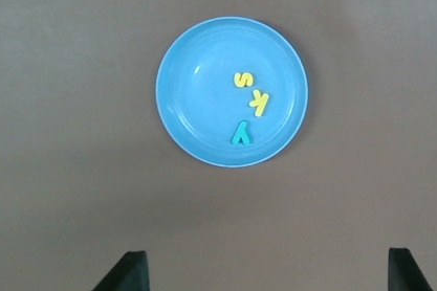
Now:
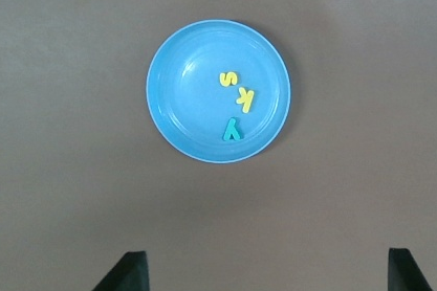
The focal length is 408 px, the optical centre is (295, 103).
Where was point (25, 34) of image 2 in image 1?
[31, 13]
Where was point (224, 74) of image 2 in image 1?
[240, 75]
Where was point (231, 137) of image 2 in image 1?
[240, 141]
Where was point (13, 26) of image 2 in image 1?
[18, 5]
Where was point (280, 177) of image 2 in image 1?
[287, 187]
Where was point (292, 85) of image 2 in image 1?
[309, 92]
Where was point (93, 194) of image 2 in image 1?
[86, 190]
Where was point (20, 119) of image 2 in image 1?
[14, 104]
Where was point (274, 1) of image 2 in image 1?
[297, 4]
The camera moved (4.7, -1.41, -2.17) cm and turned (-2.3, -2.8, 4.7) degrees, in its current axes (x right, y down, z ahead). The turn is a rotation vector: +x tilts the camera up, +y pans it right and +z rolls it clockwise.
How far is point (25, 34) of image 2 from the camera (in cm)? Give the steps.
In image 1: (31, 13)
Lens distortion: small
Without the rotation = (31, 13) rotated by (2.3, 2.8, -4.7) degrees = (49, 19)
Disparity in x = 49 - 25 = 24 px
Pixels from centre = 49 - 295 = -246 px
Depth = (focal length * move right - pixels from centre * move ahead) / disparity = (408 * 4.7 - (-246) * (-2.17)) / 24 = (1917.6 - 533.82) / 24 = 1383.78 / 24 = 57.7 cm
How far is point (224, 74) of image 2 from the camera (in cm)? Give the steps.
In image 1: (240, 75)
Lens distortion: small
Without the rotation = (240, 75) rotated by (2.3, 2.8, -4.7) degrees = (257, 62)
Disparity in x = 257 - 224 = 33 px
Pixels from centre = 257 - 295 = -38 px
Depth = (focal length * move right - pixels from centre * move ahead) / disparity = (408 * 4.7 - (-38) * (-2.17)) / 33 = (1917.6 - 82.46) / 33 = 1835.14 / 33 = 55.6 cm
